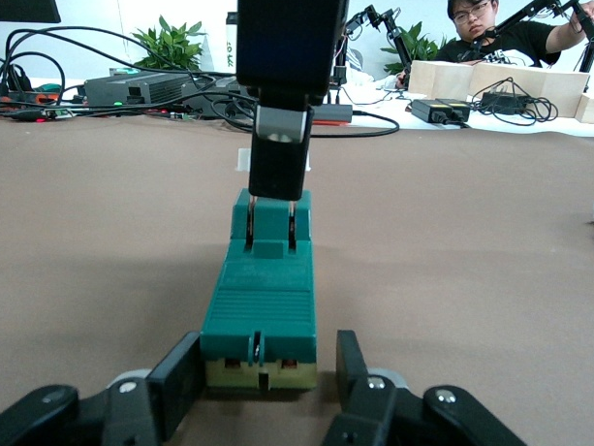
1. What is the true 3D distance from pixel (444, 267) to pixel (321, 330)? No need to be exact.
100mm
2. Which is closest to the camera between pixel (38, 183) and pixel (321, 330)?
pixel (321, 330)
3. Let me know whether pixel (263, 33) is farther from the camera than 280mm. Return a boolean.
false
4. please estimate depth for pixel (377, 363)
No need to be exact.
162mm
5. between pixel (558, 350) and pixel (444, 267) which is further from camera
pixel (444, 267)
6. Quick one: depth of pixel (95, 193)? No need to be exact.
332mm
